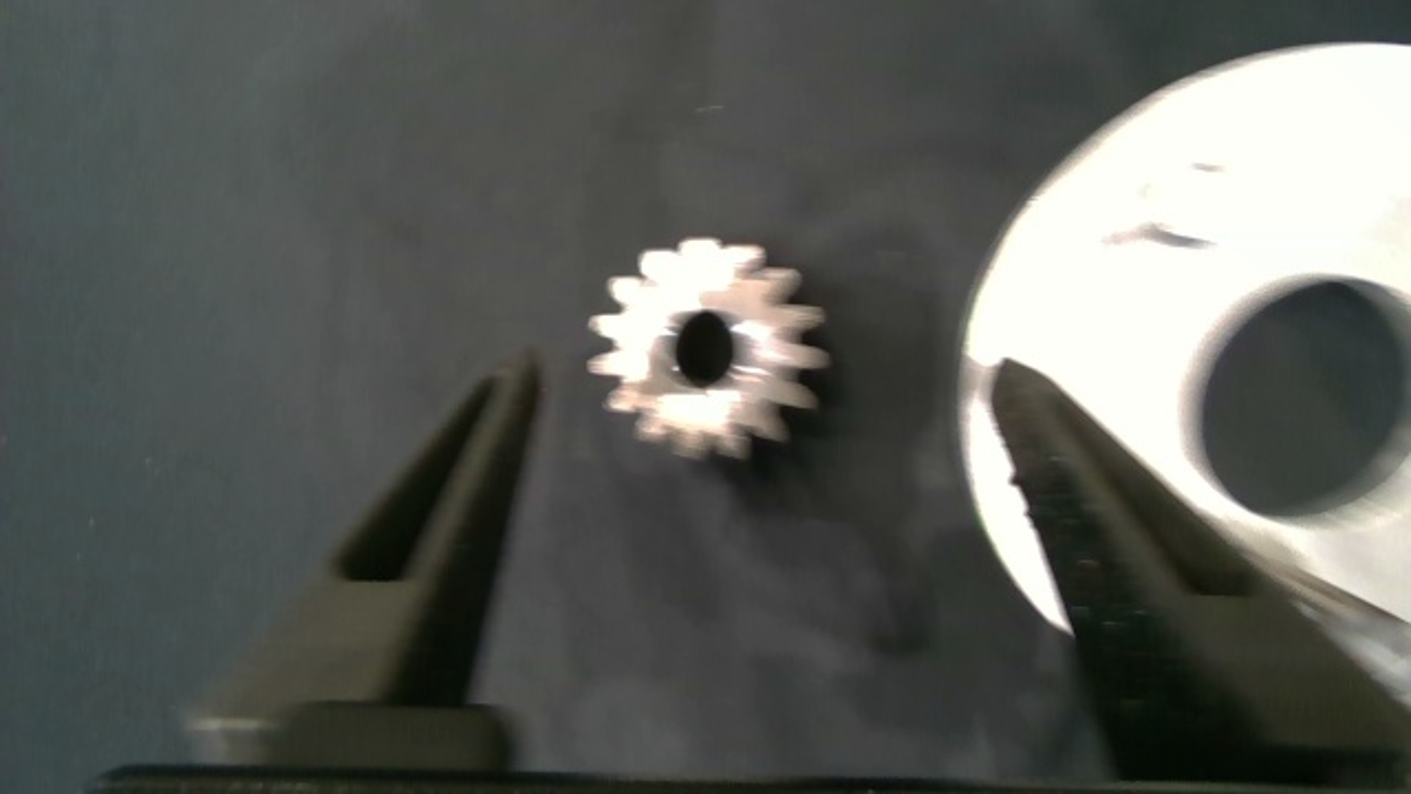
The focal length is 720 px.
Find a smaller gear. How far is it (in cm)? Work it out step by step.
Pixel: (728, 395)
Edges: (704, 453), (713, 240)
Size in the image = sqrt((713 - 704)^2 + (453 - 240)^2) = 213 px
Actual size: about 4.4 cm
Distance from the camera = focal length * actual size / size in the image = 720 * 4.4 / 213 = 14.9 cm
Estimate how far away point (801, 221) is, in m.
0.157
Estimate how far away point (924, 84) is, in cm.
15.2
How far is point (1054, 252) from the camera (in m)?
0.151
